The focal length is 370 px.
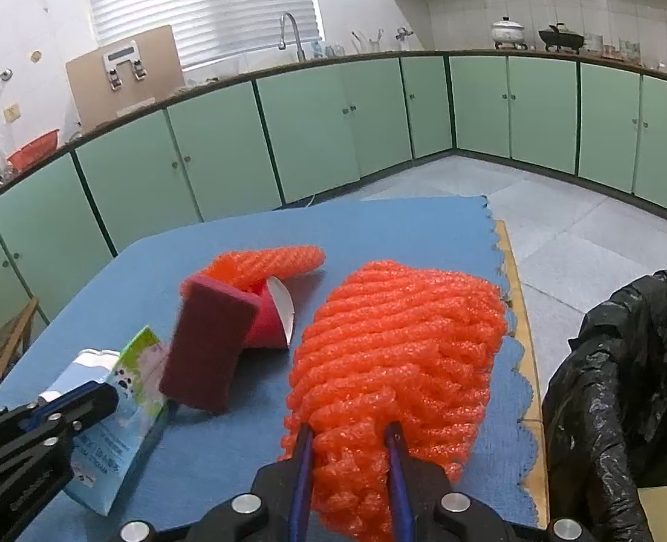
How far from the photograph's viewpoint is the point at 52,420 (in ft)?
0.43

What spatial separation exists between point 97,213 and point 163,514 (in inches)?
63.30

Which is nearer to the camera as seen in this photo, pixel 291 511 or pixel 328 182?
pixel 291 511

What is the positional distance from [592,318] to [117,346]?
1.318 ft

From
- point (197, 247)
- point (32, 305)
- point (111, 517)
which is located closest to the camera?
point (111, 517)

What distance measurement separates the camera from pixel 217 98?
1542 mm

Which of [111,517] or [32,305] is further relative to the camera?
[32,305]

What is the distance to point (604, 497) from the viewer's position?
0.348 feet

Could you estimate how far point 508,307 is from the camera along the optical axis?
25.2 centimetres

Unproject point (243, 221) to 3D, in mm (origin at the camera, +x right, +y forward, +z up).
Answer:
(-126, 512, 72)

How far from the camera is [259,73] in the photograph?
1.60m

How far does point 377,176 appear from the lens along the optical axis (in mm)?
2284

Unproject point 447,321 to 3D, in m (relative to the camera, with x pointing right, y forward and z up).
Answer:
(0.037, 0.115, -0.016)

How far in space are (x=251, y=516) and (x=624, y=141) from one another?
2.21m

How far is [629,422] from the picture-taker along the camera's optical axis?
21.7 centimetres

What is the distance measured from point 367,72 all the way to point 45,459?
2.21 metres

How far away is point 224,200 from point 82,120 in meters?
0.87

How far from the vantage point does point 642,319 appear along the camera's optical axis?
190mm

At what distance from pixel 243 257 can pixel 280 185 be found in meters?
1.73

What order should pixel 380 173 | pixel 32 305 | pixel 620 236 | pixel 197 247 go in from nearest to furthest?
pixel 197 247 → pixel 32 305 → pixel 620 236 → pixel 380 173

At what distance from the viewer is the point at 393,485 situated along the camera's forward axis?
0.266 feet

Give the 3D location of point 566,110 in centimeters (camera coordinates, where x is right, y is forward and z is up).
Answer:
(127.9, 166.4, 97.9)

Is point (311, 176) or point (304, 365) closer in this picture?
point (304, 365)
